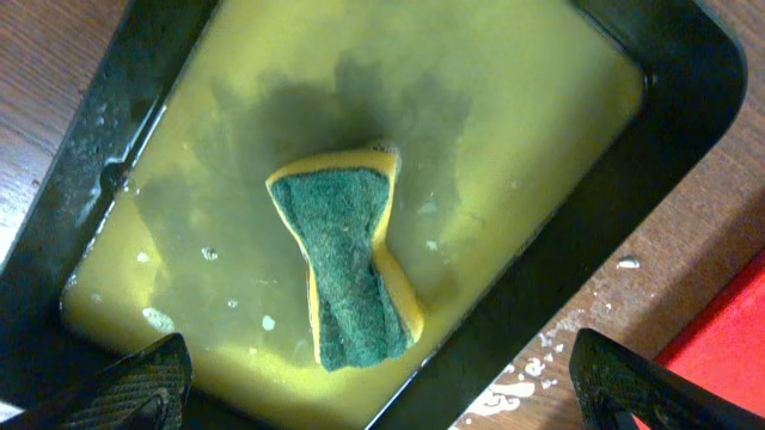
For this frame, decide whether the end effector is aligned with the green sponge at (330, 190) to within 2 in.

Yep

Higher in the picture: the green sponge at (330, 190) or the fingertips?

The green sponge at (330, 190)

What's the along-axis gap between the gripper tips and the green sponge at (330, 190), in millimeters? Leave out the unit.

65

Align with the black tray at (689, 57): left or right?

right

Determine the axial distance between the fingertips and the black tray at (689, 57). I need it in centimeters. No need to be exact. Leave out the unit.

8

